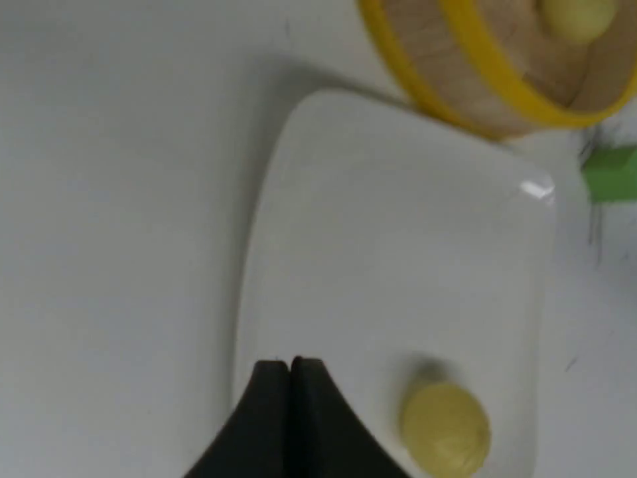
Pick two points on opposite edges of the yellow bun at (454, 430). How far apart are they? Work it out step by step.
Real size ≈ 4.9 cm
Endpoints: (401, 430), (490, 430)
Size in pixels = 490 − 401 = 89 px
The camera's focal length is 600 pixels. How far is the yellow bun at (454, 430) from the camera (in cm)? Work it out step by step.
Distance from the camera = focal length × real size / size in pixels = 600 × 4.9 / 89 = 33.0 cm
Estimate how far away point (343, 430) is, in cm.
8.8
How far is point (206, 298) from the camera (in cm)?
27.9
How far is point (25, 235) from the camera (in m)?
0.237
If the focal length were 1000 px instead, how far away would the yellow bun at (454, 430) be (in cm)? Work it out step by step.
Distance from the camera = focal length × real size / size in pixels = 1000 × 4.9 / 89 = 55.1 cm
